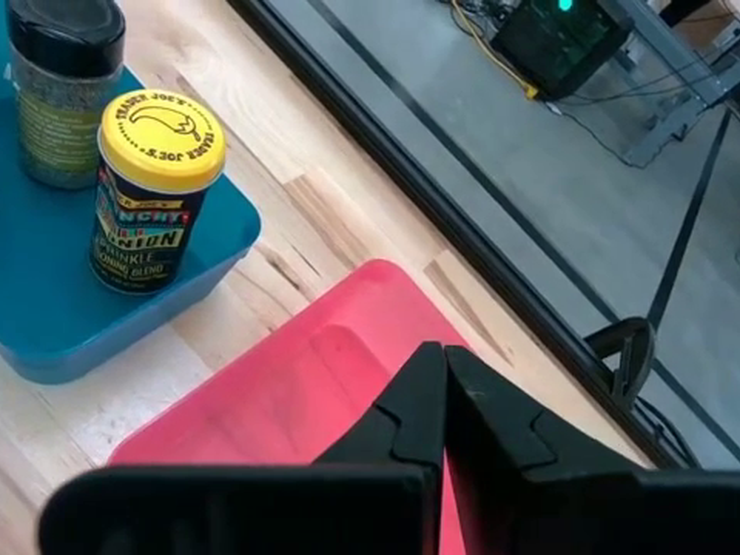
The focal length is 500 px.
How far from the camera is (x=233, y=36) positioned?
1.411 ft

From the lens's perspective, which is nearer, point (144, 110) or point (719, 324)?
point (144, 110)

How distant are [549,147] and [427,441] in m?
2.565

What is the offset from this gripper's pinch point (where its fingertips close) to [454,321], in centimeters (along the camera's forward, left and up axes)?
(28.4, -4.9, -1.5)

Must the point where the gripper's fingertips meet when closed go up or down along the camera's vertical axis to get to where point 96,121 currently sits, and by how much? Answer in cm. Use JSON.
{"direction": "up", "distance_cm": 9.9}

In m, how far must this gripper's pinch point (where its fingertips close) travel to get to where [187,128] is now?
0.168

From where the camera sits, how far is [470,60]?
8.016 ft

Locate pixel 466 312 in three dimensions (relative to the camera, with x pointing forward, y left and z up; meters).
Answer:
(0.404, -0.079, -0.028)

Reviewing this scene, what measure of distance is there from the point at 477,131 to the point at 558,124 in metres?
0.650

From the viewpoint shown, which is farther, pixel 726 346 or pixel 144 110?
pixel 726 346

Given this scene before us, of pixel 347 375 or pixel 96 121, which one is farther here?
pixel 347 375

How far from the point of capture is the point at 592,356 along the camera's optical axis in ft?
1.388

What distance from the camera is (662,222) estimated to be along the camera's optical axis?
2.553 metres

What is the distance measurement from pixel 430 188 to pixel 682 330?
2.194 meters

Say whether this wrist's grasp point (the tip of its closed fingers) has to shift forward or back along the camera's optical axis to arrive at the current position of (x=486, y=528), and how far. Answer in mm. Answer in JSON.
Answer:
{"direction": "back", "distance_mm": 36}

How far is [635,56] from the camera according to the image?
3.202m

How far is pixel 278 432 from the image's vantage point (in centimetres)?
28.9

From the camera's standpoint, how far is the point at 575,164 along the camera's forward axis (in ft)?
7.952

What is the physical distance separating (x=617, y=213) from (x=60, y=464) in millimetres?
2566

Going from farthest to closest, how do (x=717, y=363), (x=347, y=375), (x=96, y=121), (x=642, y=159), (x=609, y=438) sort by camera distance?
(x=642, y=159) > (x=717, y=363) > (x=609, y=438) > (x=347, y=375) > (x=96, y=121)

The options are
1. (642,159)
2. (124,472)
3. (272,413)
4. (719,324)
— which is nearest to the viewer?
(124,472)

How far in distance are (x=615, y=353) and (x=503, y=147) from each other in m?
1.888

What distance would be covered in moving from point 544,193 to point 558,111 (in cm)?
70.8

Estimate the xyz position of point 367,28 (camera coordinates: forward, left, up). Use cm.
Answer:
(218.6, 0.7, 108.2)

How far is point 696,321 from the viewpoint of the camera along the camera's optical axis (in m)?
2.242

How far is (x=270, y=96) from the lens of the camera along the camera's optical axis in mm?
416

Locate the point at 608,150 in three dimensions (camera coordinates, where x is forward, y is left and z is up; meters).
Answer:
(2.668, -1.304, 0.696)
